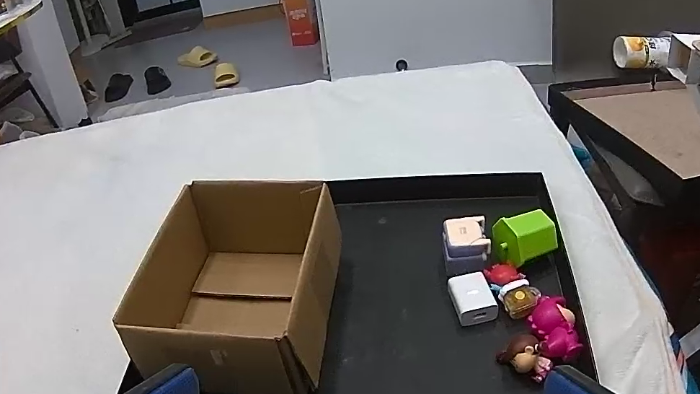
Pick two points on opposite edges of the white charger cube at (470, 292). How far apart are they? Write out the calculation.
True size ≈ 5.1 cm
Opposite edges: (465, 274), (481, 323)
Size in pixels = √((481 - 465)² + (323 - 274)²) = 52 px
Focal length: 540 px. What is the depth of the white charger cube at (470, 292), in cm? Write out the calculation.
Distance = focal length · true size / size in pixels = 540 · 5.1 / 52 = 53.0 cm
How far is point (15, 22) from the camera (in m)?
1.01
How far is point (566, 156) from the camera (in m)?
0.69
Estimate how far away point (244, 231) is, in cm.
58.0
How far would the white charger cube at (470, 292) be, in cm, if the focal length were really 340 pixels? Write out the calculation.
Distance = focal length · true size / size in pixels = 340 · 5.1 / 52 = 33.3 cm
